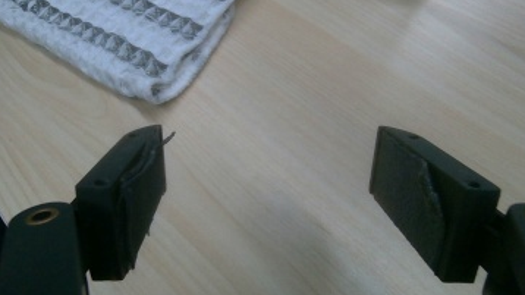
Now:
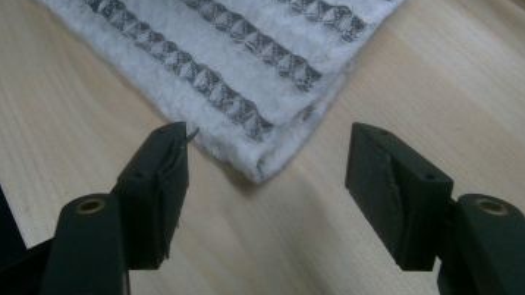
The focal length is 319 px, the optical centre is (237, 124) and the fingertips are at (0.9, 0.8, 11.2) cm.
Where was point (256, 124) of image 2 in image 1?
[154, 67]
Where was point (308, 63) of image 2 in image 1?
[192, 20]
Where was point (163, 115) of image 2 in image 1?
[84, 74]
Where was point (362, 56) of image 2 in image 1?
[239, 12]
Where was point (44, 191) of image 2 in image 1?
out of view
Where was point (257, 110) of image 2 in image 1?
[154, 57]
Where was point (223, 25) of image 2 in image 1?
[129, 6]
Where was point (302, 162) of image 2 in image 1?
[195, 90]
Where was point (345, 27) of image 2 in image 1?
out of view
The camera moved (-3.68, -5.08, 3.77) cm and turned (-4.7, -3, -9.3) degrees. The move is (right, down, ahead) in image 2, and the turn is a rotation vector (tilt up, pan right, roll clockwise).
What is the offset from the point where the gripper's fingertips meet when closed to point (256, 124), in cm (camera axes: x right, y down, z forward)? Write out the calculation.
Same point in image 1: (154, 67)
Lens distortion: small
With the camera's turn undone = (154, 67) rotated by (4.7, 3, 9.3) degrees = (183, 29)
Shift in y = 29 − 124 = -95 px
Pixels from centre = 29 − 124 = -95 px
Depth = (focal length × move down − pixels from centre × move ahead) / shift = (319 × (-5.08) − (-95) × 3.77) / (-95) = (-1620.52 − (-358.15)) / (-95) = -1262.37 / (-95) = 13.3 cm
Right of the camera = (x − centre x) × depth / focal length = (256 − 237) × 13.3 / 319 = 0.8 cm
Down from the camera = (y − centre y) × depth / focal length = (124 − 124) × 13.3 / 319 = 0.0 cm
From the fingertips = (right, down, depth) − fingertips = (0.8, 0.0, 13.3) − (0.9, 0.8, 11.2) = (-0.1, -0.8, 2.1) cm
Would closing now pinch that exact spot? no
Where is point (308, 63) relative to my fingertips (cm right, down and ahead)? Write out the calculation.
Same point in image 1: (192, 20)
Lens distortion: small
With the camera's turn undone = (192, 20) rotated by (4.7, 3, 9.3) degrees = (228, -14)
Shift in x = 228 − 308 = -80 px
Pixels from centre = 228 − 237 = -9 px
Depth = (focal length × move right − pixels from centre × move ahead) / shift = (319 × (-3.68) − (-9) × 3.77) / (-80) = (-1173.92 − (-33.93)) / (-80) = -1139.99 / (-80) = 14.2 cm
Right of the camera = (x − centre x) × depth / focal length = (308 − 237) × 14.2 / 319 = 3.2 cm
Down from the camera = (y − centre y) × depth / focal length = (63 − 124) × 14.2 / 319 = -2.7 cm
From the fingertips = (right, down, depth) − fingertips = (3.2, -2.7, 14.2) − (0.9, 0.8, 11.2) = (2.3, -3.5, 3.0) cm
Would closing now pinch that exact spot? no
